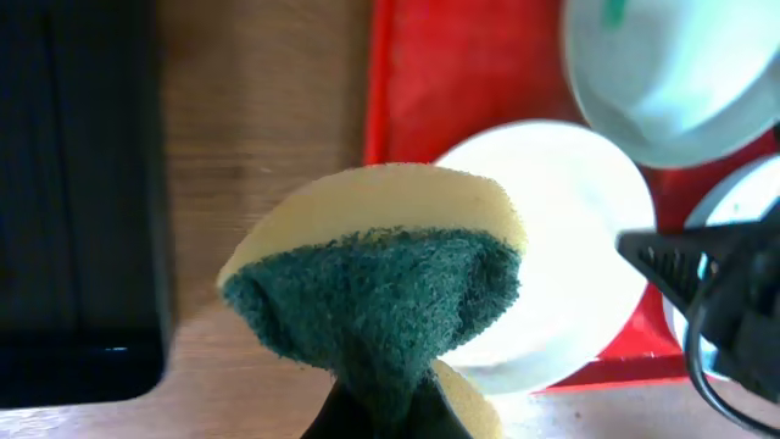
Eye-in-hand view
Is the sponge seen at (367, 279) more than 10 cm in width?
No
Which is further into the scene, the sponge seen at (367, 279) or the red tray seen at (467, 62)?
The red tray
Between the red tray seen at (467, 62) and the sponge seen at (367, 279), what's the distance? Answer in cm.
20.2 cm
